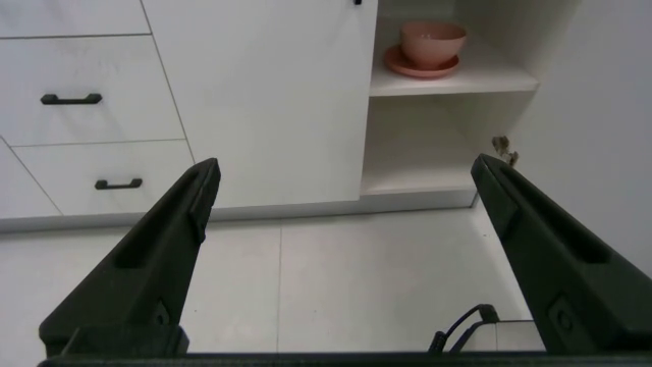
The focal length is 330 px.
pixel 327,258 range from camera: 0.868 m.
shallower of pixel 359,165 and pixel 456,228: Pixel 359,165.
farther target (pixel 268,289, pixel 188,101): Pixel 268,289.
